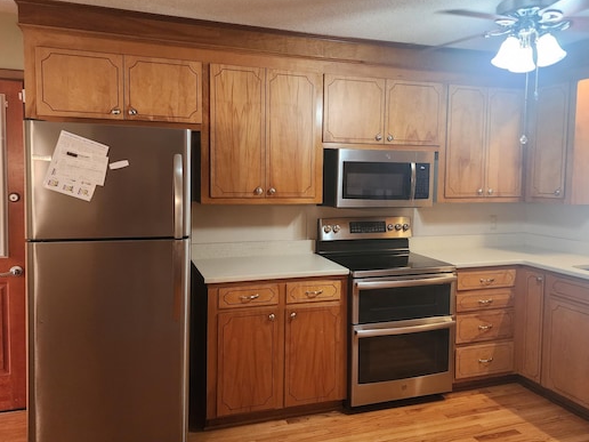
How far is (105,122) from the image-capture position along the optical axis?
2716 millimetres

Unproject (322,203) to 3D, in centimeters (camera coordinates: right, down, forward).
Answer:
(18, -11, 323)

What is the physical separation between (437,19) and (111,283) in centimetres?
222

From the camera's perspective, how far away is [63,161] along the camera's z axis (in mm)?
2273

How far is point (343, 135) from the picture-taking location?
3171mm

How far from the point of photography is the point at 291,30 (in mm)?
2955

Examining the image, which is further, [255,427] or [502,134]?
[502,134]

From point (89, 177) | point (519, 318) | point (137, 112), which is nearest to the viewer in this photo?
point (89, 177)

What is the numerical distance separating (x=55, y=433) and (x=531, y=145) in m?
3.48

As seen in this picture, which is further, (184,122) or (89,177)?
(184,122)

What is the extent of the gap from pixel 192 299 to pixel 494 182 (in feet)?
7.51

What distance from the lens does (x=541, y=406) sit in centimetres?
310

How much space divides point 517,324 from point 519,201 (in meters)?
0.93

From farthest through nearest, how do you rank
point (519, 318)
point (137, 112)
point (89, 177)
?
point (519, 318) > point (137, 112) > point (89, 177)

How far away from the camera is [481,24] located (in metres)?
2.81

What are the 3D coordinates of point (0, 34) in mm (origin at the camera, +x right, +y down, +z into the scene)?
(-1668, -1058, 2831)

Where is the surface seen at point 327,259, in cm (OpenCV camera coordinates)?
(21, 25, 323)

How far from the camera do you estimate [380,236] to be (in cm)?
353

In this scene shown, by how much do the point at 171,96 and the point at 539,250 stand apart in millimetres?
2884

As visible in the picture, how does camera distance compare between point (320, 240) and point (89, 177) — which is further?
point (320, 240)

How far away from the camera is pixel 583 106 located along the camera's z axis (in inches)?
128

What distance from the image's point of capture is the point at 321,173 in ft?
10.3

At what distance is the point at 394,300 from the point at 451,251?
930mm
